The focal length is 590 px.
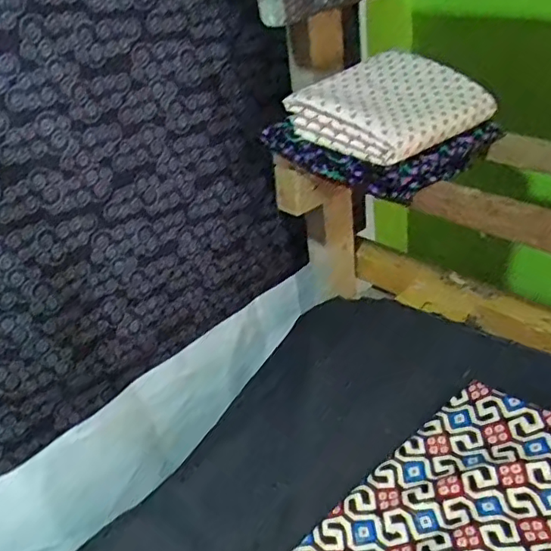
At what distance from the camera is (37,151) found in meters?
0.562

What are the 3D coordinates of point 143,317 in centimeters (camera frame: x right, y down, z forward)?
(-16.4, 5.2, 72.8)

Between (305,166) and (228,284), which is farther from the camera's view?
(228,284)

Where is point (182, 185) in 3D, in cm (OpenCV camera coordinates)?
(-11.2, -10.9, 70.6)

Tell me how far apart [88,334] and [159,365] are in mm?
141

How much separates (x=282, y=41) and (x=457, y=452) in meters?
0.494

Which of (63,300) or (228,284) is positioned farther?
(228,284)

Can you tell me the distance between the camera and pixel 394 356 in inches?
28.44

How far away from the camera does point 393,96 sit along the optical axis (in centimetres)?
62.2

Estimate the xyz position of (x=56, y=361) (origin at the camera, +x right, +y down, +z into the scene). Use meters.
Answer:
(-0.243, 0.095, 0.650)

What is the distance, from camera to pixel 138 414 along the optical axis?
78.5cm

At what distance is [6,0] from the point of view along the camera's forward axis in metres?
0.500

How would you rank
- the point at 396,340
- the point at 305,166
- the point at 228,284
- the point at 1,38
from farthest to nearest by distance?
1. the point at 228,284
2. the point at 396,340
3. the point at 305,166
4. the point at 1,38

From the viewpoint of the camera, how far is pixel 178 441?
0.814m

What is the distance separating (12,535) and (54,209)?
39.2 cm

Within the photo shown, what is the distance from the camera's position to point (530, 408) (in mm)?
569

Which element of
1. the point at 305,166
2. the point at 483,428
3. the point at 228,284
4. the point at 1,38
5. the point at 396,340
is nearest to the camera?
the point at 1,38

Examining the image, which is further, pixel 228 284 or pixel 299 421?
pixel 228 284

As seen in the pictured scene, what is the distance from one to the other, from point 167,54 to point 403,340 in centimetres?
43.2

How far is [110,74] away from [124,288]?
0.238 m

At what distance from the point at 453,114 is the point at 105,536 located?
51.6 cm

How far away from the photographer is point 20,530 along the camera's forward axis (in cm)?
69.2

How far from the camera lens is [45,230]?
0.593 metres
